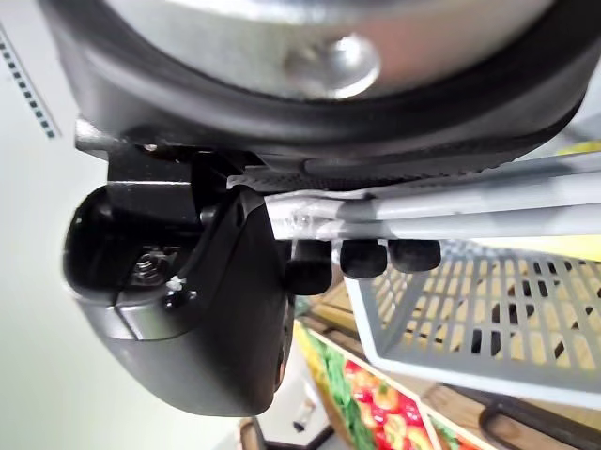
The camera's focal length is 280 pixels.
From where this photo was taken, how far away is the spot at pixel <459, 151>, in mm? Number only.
58
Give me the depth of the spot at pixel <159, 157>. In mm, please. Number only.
54
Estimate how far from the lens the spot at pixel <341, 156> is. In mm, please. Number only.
54
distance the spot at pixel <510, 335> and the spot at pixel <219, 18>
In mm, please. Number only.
323
